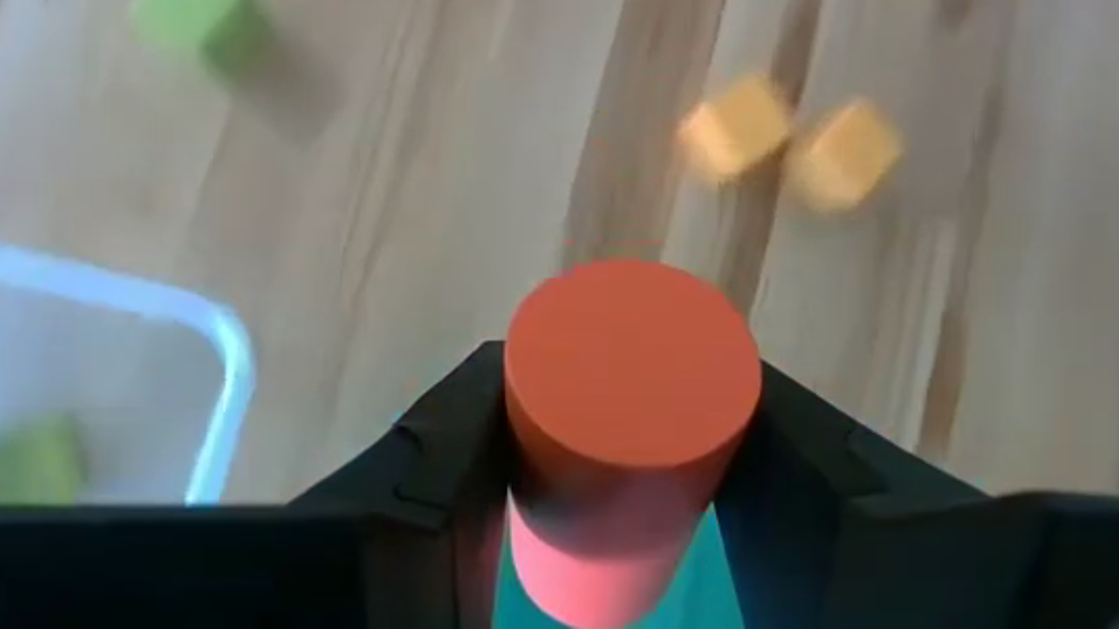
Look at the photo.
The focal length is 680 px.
Q1. Suppose you stand behind the camera facing the same way. Which shoulder, right or left, is the small green cube near (199, 19) farther from?
A1. Right.

Q2. To make the small green cube near (199, 19) bump the orange block near (844, 157) by a sideways shove, should the shove go rightward or leftward, as the camera sees it?
A2. Rightward.

